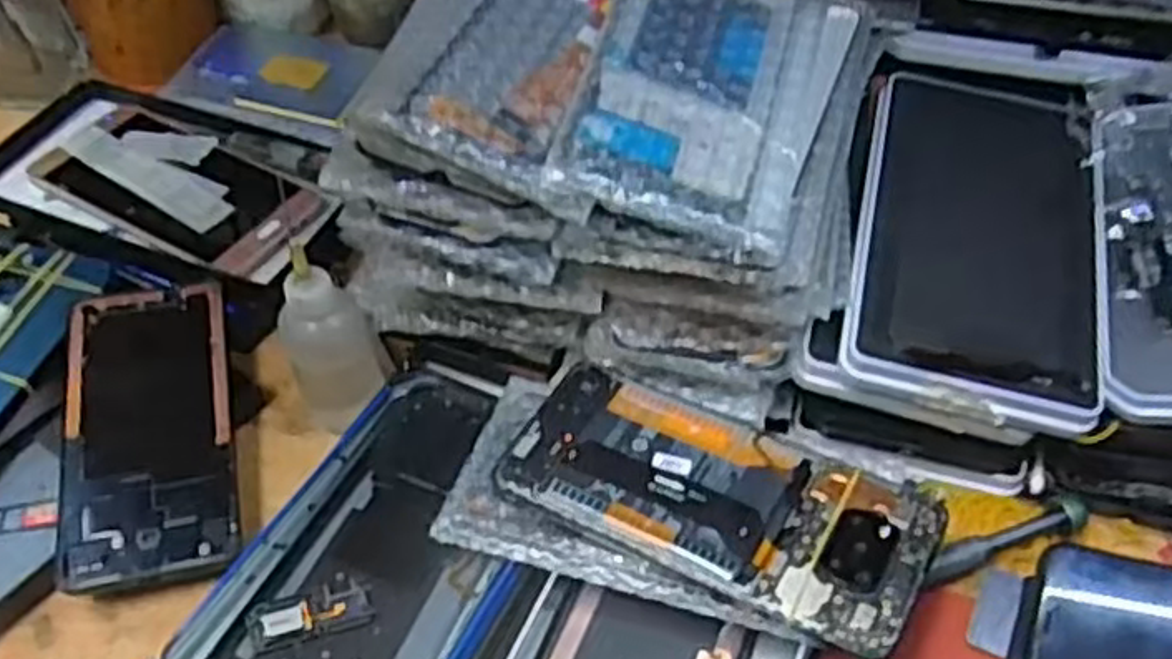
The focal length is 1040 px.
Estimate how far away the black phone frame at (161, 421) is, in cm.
46.3
